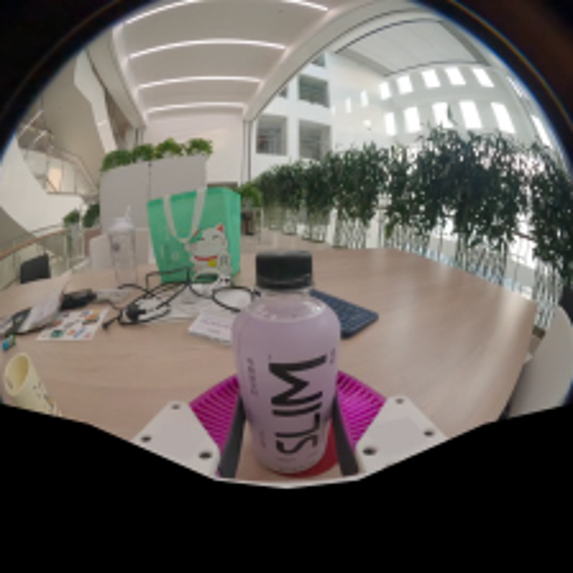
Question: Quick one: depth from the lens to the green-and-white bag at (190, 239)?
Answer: Roughly 55.5cm from the viewpoint.

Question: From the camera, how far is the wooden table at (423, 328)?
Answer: 37.4cm from the camera.

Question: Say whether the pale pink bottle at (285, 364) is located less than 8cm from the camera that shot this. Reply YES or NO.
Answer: NO

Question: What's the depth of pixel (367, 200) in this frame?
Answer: Around 260.6cm.

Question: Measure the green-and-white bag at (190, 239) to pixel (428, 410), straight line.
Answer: Estimated: 62.3cm.

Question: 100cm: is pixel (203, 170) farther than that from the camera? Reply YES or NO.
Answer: YES

